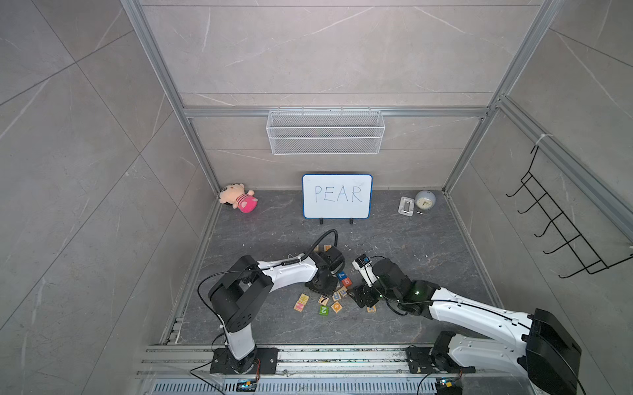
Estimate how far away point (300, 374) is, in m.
0.735
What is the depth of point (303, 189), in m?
1.038
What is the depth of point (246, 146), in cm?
107.1
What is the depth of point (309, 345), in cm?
78.4
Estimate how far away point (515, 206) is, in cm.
85.9
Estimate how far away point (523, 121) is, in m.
0.783
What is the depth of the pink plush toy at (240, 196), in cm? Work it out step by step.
Actual span ≈ 19.0 cm
Edge pixels: (221, 188), (258, 204)
Span in pixels = √((258 − 221)² + (204 − 188)²) = 40 px
Focal length ≈ 240 px
Distance from the camera = focal length × actual span ÷ span in pixels = 240 × 19.0 ÷ 40 = 114.0 cm
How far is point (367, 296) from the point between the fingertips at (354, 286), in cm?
10.6
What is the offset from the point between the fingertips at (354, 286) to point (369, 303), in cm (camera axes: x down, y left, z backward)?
1.8, -3.1, 10.4
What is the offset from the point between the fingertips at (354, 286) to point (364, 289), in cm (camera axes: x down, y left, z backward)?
-2.5, -1.5, 10.6
